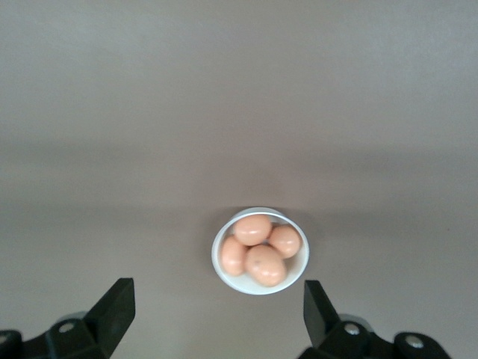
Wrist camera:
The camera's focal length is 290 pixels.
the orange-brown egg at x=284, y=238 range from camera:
14.0 inches
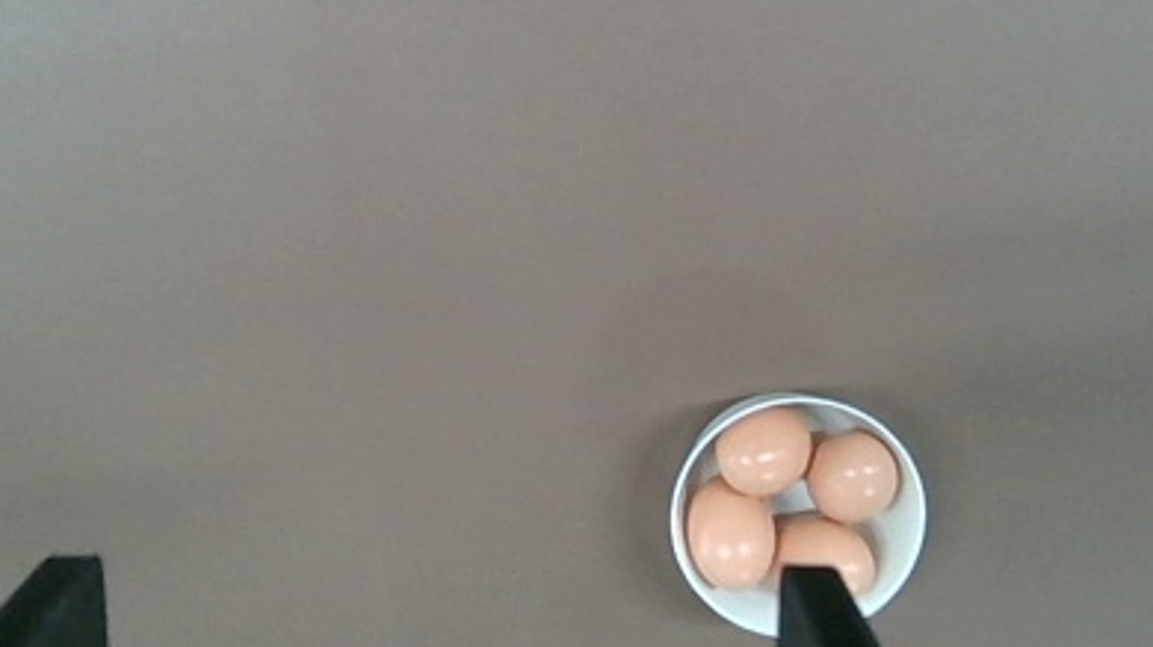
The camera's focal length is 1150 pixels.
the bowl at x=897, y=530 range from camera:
21.2 inches
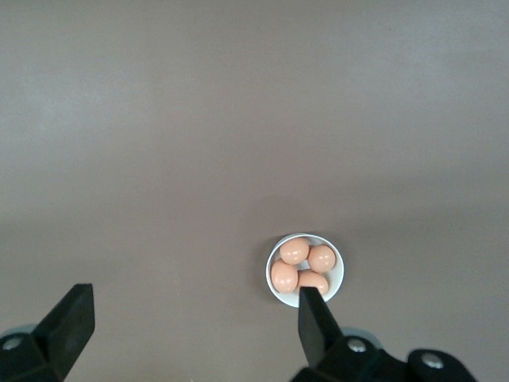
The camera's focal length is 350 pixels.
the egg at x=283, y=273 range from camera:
20.9 inches
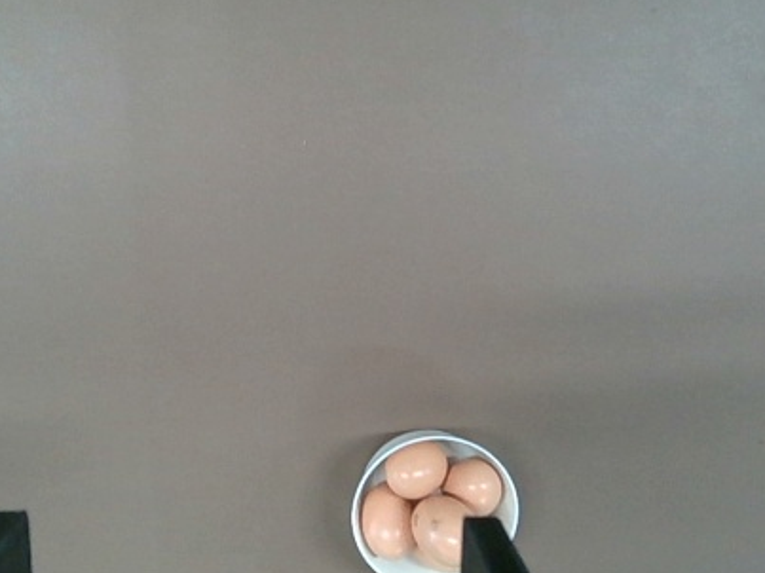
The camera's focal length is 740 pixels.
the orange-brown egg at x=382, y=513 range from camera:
20.4 inches
